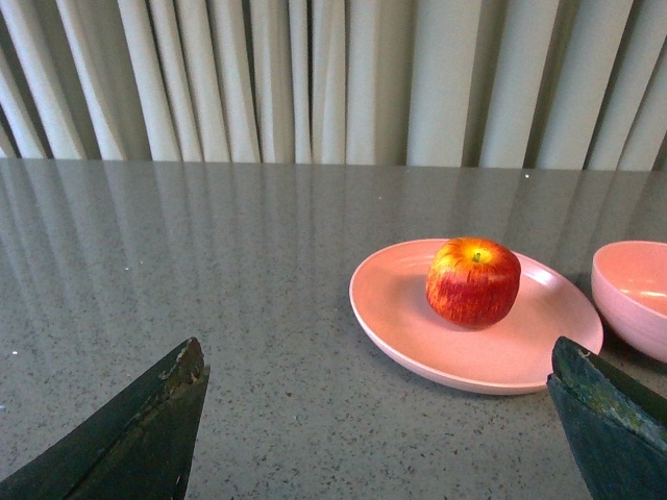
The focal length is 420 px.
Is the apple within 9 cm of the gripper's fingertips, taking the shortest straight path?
No.
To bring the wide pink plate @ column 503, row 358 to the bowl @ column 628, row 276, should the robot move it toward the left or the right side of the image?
Right.
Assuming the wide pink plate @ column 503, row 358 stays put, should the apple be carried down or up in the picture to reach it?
Down.
